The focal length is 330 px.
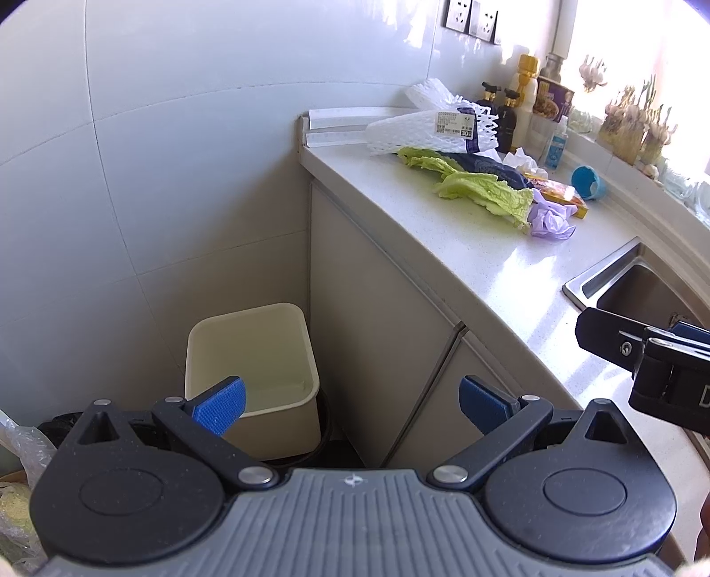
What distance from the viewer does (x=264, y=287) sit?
658 millimetres

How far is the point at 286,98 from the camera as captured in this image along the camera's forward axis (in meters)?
0.426

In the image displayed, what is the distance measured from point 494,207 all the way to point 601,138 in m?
0.508

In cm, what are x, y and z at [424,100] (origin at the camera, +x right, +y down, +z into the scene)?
(11.9, -35.0, 49.5)

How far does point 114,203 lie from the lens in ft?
1.235

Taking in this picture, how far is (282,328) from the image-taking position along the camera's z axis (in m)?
0.603

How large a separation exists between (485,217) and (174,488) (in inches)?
15.57

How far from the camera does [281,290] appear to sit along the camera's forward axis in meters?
0.689

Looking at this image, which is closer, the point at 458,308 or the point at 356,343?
the point at 458,308

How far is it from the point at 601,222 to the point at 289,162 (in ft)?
1.839

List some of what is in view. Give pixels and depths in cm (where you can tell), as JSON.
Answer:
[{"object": "tiled wall", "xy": [177, 155], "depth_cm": 39.5}, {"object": "cream bin", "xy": [250, 350], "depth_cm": 61.8}, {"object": "plastic bag", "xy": [22, 452]}, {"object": "leaves", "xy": [483, 191], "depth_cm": 35.5}]

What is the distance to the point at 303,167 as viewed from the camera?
1.729 ft

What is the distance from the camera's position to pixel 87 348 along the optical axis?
48.5 centimetres

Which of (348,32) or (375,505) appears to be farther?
(348,32)

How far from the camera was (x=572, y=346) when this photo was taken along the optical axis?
227mm

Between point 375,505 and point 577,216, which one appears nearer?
point 375,505

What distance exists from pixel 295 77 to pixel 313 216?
0.843ft

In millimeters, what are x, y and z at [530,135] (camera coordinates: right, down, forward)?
(406, -381, 618)
